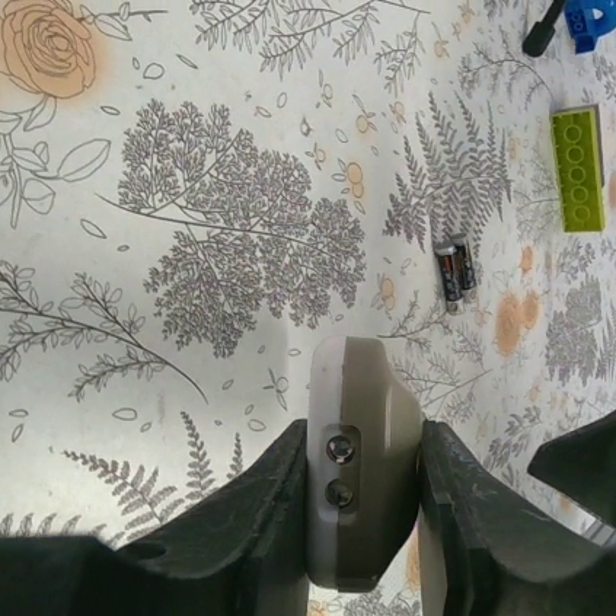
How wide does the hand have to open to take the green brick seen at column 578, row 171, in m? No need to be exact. about 0.04 m
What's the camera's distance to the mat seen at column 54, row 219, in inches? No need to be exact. about 7 in
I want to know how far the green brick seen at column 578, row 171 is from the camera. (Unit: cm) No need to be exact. about 50 cm
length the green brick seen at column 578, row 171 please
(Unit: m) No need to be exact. about 0.10 m
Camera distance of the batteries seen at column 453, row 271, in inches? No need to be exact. about 14 in
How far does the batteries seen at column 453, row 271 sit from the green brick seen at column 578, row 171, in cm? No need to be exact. about 20 cm
